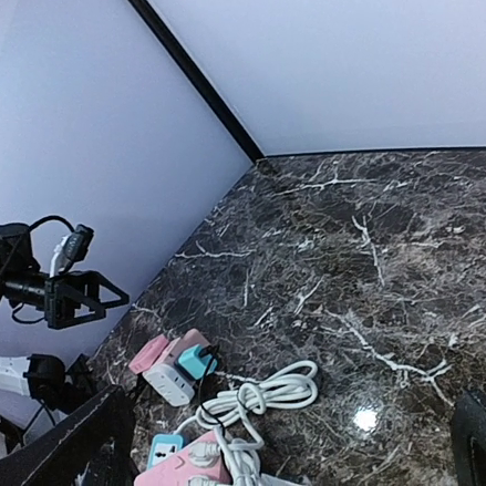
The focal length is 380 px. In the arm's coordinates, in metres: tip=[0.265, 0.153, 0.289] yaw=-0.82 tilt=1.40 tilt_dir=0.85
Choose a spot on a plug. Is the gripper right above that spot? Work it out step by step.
Plug: pixel (204, 453)
Spot straight below the gripper: below the picture
Error right in the picture ≈ -0.242 m
Error up in the picture ≈ 0.086 m
Picture right, in the arm's axes = (cos(yaw), sin(yaw)) = (cos(-0.82), sin(-0.82)) = (0.682, -0.731)
Picture up, in the arm's axes = (-sin(yaw), cos(yaw)) = (0.731, 0.682)
Move = error right × picture right + error up × picture up = -0.242 × (0.682, -0.731) + 0.086 × (0.731, 0.682) = (-0.102, 0.236) m
Target = tip + move = (0.265, 0.153) + (-0.102, 0.236) = (0.163, 0.389) m
Length of the move = √((-0.102)² + 0.236²) = 0.257 m
Lined up (within 0.02 m)? 0.257 ≥ 0.02, so no
